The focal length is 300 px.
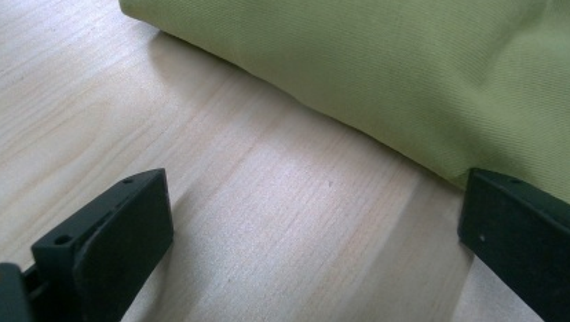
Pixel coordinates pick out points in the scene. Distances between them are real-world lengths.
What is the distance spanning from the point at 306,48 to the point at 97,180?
3.34 inches

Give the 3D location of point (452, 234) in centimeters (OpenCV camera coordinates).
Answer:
(5.5, 2.4, 9.8)

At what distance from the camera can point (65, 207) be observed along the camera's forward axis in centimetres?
10.1

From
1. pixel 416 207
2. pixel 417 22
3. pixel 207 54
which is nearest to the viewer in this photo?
pixel 417 22

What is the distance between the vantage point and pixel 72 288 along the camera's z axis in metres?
0.054

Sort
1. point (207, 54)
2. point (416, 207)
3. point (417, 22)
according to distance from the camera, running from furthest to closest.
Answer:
point (207, 54), point (416, 207), point (417, 22)

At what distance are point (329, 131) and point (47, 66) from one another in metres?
0.125

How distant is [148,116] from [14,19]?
0.310ft

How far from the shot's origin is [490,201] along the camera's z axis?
73 millimetres

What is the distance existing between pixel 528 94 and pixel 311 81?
62 millimetres

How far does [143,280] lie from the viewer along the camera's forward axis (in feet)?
0.242

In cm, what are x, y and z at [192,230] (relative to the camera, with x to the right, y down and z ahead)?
(-3.0, 2.3, 9.8)

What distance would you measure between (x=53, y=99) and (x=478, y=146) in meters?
0.154

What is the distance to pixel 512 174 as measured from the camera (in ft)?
0.251

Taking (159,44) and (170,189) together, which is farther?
(159,44)

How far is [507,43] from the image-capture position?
0.085 m

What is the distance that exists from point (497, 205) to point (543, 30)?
61 millimetres

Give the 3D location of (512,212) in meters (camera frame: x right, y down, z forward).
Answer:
(0.052, 0.012, 0.067)

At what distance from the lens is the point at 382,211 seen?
0.331 ft

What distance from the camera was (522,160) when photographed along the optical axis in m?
0.077

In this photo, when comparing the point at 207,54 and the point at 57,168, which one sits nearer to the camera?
the point at 57,168

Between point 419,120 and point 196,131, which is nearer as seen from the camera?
point 419,120

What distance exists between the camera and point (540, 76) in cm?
8.5
